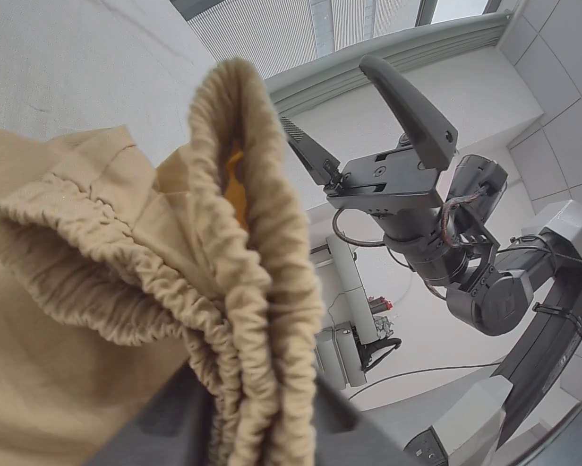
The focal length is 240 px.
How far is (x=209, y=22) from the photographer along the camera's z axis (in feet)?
3.081

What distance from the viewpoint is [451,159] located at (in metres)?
0.129

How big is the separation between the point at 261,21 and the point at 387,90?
143.2 cm

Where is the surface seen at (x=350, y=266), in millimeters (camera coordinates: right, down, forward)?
(541, 307, 2241)

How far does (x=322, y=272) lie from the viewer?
2414 millimetres

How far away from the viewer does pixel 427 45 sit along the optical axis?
4.831ft

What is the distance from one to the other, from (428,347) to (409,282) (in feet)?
2.357

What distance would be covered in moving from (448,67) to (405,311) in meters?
2.212

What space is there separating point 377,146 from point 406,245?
177.4 cm

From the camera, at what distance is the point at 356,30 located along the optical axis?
132.4 centimetres

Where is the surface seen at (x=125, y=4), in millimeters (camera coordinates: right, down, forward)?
(-325, -487, 307)

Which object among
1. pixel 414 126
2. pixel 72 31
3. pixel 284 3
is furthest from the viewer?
pixel 284 3

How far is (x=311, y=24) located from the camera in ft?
3.880

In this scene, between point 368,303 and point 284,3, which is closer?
point 284,3

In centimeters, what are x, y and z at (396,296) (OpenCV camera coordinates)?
(103.0, 61.2, 231.5)

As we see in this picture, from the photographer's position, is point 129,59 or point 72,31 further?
point 129,59

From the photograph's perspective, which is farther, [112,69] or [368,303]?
[368,303]

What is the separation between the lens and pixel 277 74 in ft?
4.752

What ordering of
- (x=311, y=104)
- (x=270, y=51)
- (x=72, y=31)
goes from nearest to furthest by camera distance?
(x=72, y=31) → (x=270, y=51) → (x=311, y=104)

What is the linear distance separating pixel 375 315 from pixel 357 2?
2.449 metres

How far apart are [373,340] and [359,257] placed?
757mm

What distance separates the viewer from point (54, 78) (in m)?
0.144

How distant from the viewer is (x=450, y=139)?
0.425 feet
